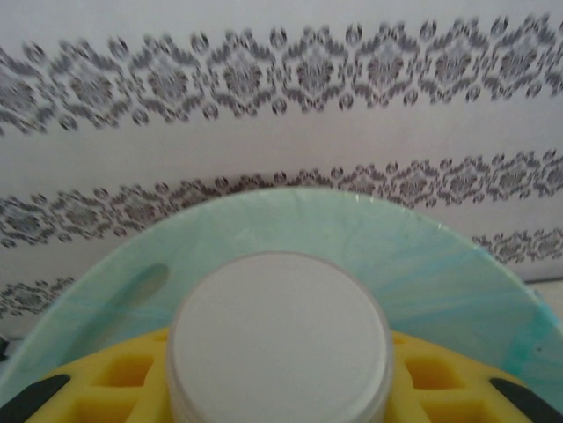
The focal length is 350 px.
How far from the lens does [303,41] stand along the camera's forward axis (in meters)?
0.27

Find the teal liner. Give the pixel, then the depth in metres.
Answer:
[457, 264], 0.204 metres

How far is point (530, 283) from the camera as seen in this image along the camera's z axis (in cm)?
53.6

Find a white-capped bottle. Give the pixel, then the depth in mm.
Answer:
[280, 335], 64 mm

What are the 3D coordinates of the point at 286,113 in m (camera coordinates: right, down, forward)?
(0.009, -0.090, 0.307)

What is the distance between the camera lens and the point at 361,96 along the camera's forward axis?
1.000ft

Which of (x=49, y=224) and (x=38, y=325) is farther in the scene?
(x=49, y=224)

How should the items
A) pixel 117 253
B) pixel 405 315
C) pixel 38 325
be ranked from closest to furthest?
pixel 38 325
pixel 117 253
pixel 405 315

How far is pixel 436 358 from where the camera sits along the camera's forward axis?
0.233 feet

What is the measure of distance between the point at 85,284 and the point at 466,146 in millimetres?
362

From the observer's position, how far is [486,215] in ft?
1.43

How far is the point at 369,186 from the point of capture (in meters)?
0.38

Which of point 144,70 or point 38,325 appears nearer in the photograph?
point 38,325

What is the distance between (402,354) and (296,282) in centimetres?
2.7

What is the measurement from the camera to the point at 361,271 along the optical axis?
25.9 cm

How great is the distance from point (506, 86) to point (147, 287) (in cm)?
34.9

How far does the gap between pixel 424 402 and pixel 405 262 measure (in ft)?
0.60

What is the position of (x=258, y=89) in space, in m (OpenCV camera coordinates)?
(-0.015, -0.104, 0.289)

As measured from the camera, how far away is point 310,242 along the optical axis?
0.857ft
